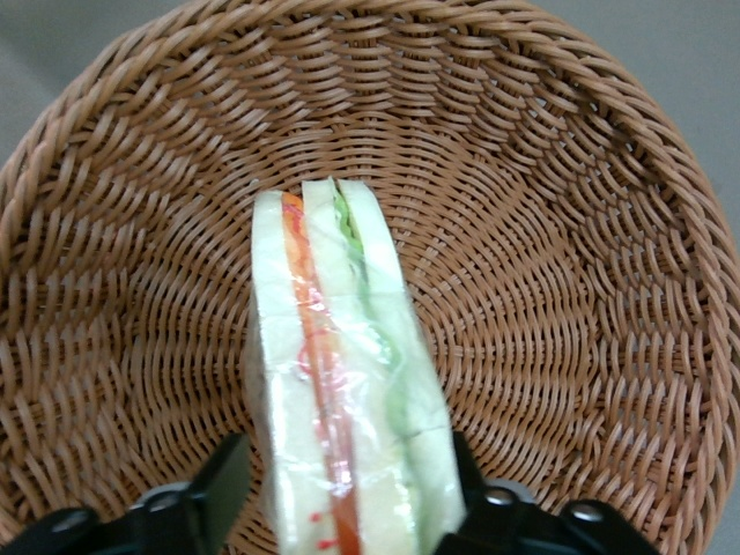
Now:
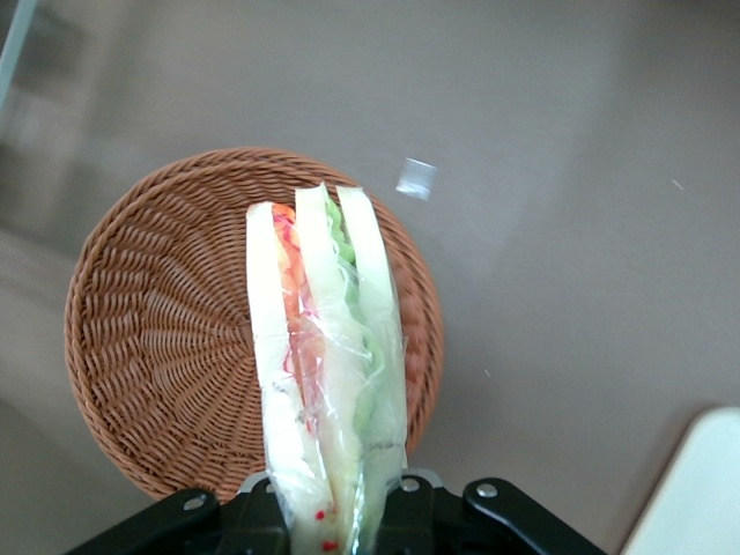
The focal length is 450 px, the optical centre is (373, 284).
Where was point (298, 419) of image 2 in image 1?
moved
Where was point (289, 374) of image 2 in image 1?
moved
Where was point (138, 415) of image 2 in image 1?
[72, 429]
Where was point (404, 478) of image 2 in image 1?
on the gripper
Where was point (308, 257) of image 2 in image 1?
moved
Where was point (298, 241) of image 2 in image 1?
moved
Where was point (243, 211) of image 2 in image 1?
[414, 128]
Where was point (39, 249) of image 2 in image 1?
out of view
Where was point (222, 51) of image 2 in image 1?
out of view
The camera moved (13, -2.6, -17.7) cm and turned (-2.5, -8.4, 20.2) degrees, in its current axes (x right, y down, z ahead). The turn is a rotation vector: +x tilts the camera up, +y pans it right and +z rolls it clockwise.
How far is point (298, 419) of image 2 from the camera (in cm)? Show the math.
In image 1: it moved, so can't triangulate
Depth ≈ 10.8 cm
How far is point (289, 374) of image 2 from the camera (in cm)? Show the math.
In image 1: it moved, so can't triangulate
Depth ≈ 11.3 cm
